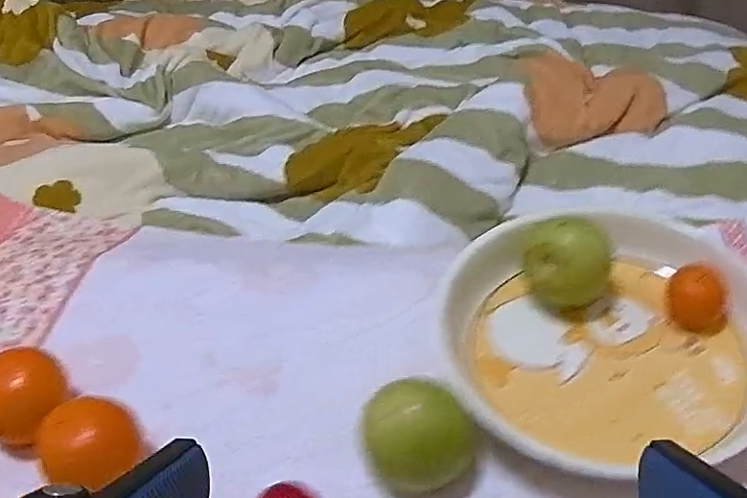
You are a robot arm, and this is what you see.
Prompt: To set a block down between the smaller orange at x=85, y=439 and the green apple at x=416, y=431 in the image, which side of the smaller orange at x=85, y=439 should it go on, left or right?
Response: right

Prompt: Which direction, right or left in the image, do you nudge the green apple to move it farther from the smaller orange at x=85, y=439?
Response: right

